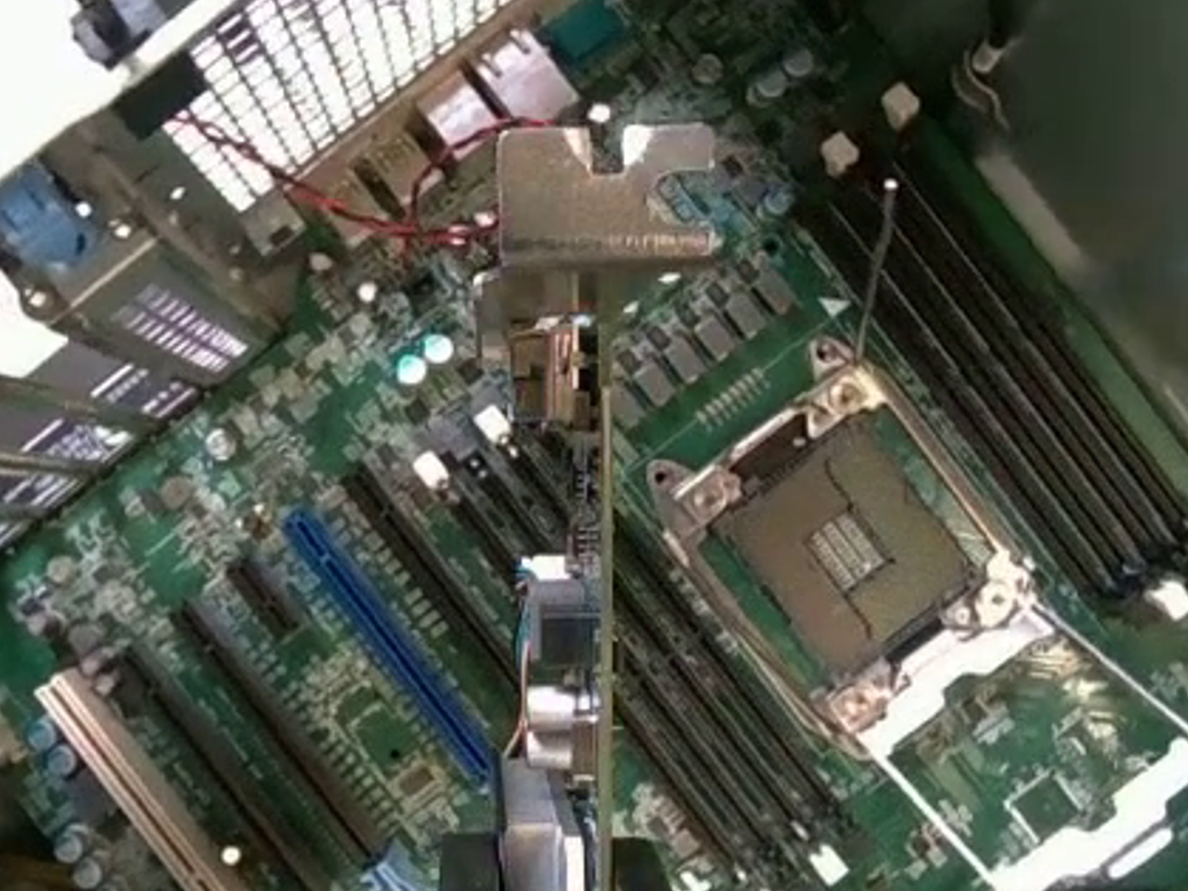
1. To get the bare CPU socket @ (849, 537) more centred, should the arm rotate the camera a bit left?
no
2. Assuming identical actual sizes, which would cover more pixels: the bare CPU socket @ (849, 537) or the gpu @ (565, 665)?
the gpu
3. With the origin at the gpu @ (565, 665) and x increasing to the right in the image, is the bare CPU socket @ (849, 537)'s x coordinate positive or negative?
positive
